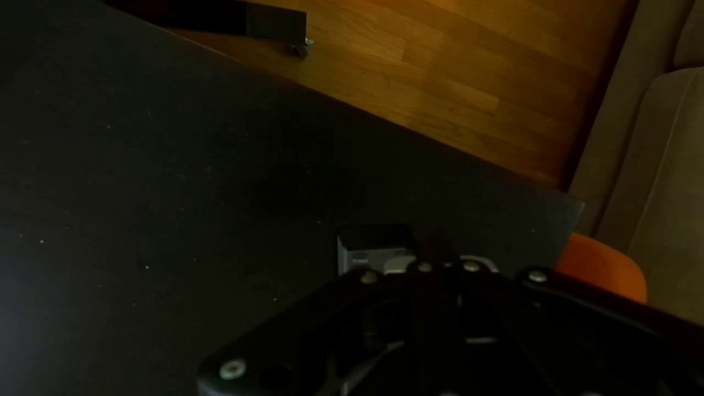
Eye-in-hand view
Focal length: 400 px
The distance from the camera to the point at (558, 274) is 12.2cm.
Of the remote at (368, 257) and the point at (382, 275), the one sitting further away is the remote at (368, 257).
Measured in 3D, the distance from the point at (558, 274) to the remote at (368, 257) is 12.2cm.
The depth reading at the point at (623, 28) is 128.4cm.
